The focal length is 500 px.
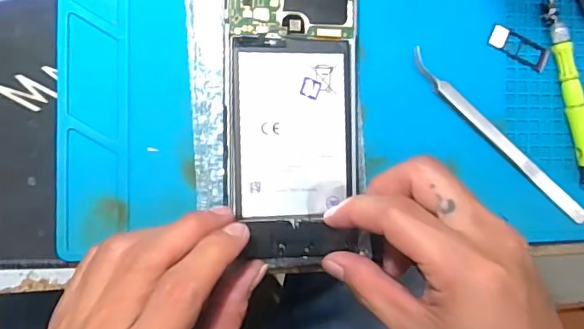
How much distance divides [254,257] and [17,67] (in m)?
0.16

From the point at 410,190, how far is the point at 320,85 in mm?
73

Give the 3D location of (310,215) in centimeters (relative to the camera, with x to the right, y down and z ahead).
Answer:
(1.0, 2.7, 27.0)

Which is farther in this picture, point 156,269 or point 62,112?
point 62,112

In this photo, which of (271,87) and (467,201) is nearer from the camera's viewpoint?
(467,201)

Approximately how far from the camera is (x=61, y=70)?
25.6cm

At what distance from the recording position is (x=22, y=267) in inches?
10.13

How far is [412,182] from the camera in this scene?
24.1cm

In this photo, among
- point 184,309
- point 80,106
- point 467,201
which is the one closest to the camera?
point 184,309

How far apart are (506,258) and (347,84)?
0.12m

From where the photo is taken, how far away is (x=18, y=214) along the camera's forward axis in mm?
257

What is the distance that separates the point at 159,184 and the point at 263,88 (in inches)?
2.99

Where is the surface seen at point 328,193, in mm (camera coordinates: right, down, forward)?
(20, 15, 271)

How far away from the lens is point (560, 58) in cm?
30.4

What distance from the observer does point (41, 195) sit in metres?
0.26

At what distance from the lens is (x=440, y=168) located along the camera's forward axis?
243 mm

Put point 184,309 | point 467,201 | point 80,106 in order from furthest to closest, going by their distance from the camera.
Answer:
point 80,106 > point 467,201 > point 184,309

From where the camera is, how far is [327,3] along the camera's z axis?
0.27m

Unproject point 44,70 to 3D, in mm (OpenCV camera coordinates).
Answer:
(-129, -49, 256)

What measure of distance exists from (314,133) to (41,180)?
0.14 m

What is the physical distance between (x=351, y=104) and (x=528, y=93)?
0.387 feet

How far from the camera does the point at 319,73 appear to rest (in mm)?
269

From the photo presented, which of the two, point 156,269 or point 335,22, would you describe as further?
point 335,22
